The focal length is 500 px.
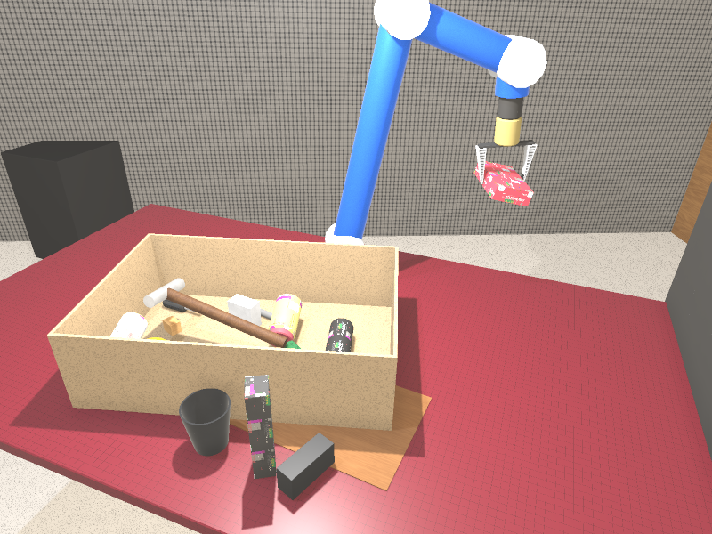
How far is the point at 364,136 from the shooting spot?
43.30 inches

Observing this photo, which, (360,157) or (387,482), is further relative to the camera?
(360,157)

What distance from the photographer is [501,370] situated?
1.058m

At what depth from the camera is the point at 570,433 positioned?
2.994ft

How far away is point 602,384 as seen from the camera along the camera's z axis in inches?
40.49

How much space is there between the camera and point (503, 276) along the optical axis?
1.400 metres

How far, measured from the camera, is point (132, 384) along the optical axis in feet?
2.953

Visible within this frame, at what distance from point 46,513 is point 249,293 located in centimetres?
125.8

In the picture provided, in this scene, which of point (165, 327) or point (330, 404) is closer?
point (330, 404)

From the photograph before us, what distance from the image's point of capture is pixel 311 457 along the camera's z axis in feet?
2.613

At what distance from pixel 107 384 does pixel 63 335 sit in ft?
0.383

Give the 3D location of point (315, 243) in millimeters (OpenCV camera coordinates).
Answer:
(-95, -55, 1176)

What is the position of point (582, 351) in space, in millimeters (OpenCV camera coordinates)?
(507, 188, 1120)

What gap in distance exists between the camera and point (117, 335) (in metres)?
0.965

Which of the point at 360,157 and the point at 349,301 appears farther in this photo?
the point at 349,301

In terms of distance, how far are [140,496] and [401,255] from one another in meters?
0.938

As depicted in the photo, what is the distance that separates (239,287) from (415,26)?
0.718m

